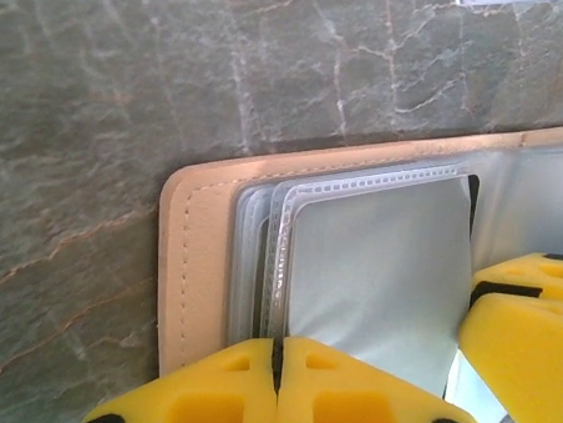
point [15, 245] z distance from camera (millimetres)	68
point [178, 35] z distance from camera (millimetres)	70
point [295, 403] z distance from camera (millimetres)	68
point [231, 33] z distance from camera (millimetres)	75
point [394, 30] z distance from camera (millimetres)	94
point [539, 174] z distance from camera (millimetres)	143
